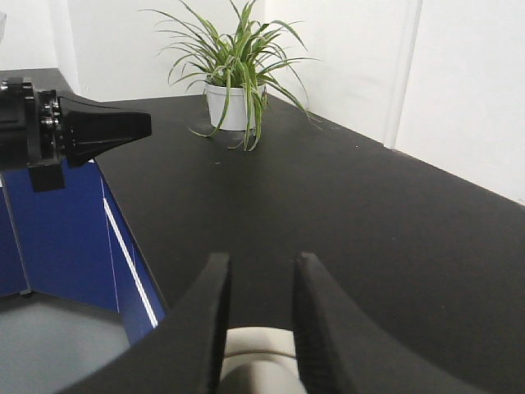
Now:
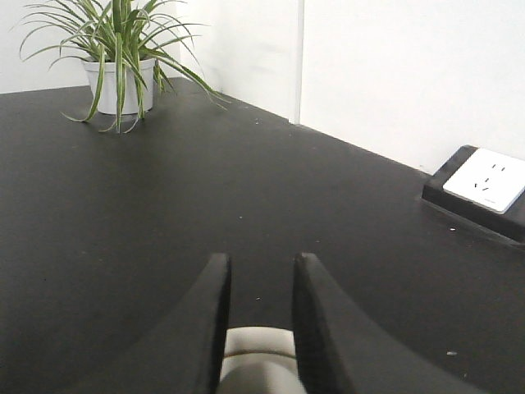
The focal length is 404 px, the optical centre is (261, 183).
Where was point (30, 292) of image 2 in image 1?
[271, 290]
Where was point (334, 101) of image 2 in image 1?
[434, 134]
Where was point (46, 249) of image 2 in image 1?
[259, 255]
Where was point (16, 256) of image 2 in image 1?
[242, 260]
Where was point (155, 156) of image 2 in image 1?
[289, 176]
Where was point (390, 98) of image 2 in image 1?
[495, 140]
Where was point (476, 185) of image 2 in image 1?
out of view
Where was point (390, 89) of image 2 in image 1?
[496, 132]
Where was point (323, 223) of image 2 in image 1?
[458, 248]
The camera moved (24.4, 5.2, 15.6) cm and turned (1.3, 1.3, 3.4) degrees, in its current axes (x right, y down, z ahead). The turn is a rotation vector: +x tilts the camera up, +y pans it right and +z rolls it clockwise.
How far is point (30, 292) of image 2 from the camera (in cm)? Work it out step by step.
In image 1: (271, 290)
Lens distortion: small
With the camera's turn undone = (271, 290) rotated by (-1.3, -1.3, -3.4) degrees = (269, 299)
Shift in x = 269 - 30 = 239 px
Pixels from centre = 269 - 261 = 8 px
Depth = (focal length * move right - pixels from centre * move ahead) / shift = (404 * 24.4 - 8 * 15.6) / 239 = (9857.6 - 124.8) / 239 = 9732.8 / 239 = 40.7 cm
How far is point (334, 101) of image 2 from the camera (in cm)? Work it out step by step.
In image 1: (434, 134)
Lens distortion: small
With the camera's turn undone = (434, 134) rotated by (-1.3, -1.3, -3.4) degrees = (420, 134)
Shift in x = 420 - 334 = 86 px
Pixels from centre = 420 - 261 = 159 px
Depth = (focal length * move right - pixels from centre * move ahead) / shift = (404 * 24.4 - 159 * 15.6) / 86 = (9857.6 - 2480.4) / 86 = 7377.2 / 86 = 85.8 cm
